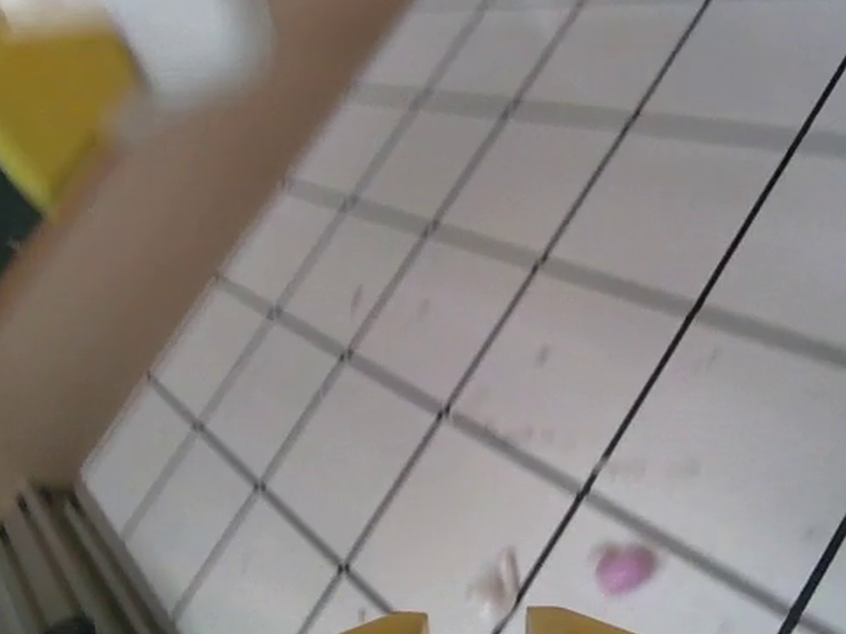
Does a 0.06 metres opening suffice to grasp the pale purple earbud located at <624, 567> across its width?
yes
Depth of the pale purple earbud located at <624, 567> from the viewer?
Looks like 11.4 inches.
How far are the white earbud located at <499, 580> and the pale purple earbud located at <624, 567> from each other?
Estimated: 2.4 inches.
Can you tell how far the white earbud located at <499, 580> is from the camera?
Depth: 12.6 inches.
